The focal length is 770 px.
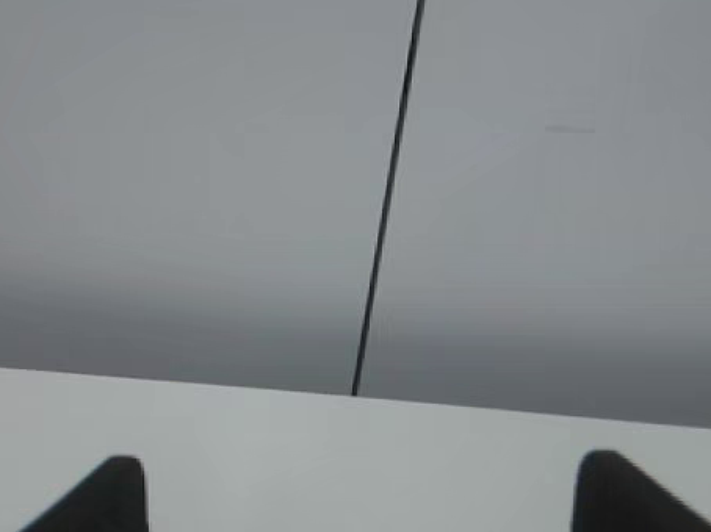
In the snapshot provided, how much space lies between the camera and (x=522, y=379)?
712mm

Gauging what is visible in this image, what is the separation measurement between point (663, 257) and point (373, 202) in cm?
25.2

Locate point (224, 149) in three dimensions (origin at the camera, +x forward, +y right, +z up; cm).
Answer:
(60.0, -10.2, 9.1)

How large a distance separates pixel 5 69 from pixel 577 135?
43.1cm

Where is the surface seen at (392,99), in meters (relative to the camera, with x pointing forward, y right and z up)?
(0.586, 0.028, 0.126)

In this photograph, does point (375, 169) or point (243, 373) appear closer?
point (375, 169)

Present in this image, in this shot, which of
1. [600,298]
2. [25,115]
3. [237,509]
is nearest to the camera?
[237,509]

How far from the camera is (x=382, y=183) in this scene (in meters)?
0.62

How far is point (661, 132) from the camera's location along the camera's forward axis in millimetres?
607

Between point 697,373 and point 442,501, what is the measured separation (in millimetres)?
313

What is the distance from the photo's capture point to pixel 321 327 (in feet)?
2.23

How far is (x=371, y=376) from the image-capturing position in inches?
27.76

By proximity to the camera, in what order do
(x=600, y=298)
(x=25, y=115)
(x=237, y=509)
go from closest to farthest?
(x=237, y=509) → (x=25, y=115) → (x=600, y=298)

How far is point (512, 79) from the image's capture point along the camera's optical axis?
58.2cm

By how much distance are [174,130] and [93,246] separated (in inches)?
4.89

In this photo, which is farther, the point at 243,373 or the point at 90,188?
the point at 243,373

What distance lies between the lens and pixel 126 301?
659mm

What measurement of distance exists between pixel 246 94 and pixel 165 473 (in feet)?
0.92

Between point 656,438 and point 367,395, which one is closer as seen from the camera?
point 656,438

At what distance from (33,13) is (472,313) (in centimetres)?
41.6

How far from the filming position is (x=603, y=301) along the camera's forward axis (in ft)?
2.22

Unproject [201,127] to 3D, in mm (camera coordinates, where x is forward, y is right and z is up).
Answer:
(592, -118, 106)

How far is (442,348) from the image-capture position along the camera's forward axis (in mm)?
692
